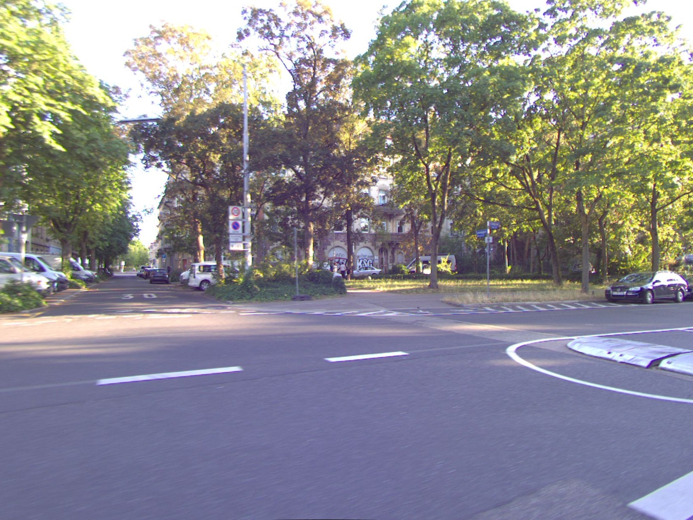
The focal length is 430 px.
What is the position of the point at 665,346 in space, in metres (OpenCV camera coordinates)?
(6.17, 1.62, 8.57)

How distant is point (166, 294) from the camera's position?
23.1m

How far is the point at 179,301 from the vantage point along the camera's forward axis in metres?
18.7

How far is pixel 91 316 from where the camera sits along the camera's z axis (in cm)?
1279

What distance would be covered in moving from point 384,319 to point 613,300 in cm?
1481

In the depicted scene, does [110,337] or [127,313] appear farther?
[127,313]

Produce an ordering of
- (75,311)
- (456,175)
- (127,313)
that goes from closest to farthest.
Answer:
(127,313) < (75,311) < (456,175)

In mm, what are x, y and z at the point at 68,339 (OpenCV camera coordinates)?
(-5859, 1608, 8700)

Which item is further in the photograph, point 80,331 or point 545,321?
point 545,321

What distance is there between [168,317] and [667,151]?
18.9 metres

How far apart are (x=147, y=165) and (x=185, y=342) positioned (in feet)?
57.9

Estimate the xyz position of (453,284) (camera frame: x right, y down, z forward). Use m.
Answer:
(6.51, 1.45, 26.45)

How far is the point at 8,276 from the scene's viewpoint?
15841 mm

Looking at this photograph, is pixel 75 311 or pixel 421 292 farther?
pixel 421 292

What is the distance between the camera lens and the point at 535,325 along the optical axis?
449 inches

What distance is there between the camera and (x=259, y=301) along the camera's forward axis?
58.6 ft

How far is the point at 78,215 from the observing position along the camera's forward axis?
2986 centimetres

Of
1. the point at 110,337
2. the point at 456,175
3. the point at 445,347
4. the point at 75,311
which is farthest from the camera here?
the point at 456,175

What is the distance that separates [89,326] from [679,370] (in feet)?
40.2

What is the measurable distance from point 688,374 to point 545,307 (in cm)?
1091

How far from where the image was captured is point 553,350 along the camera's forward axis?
7.74 meters

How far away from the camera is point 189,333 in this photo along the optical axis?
9518 millimetres

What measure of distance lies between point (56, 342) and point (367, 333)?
6.37m
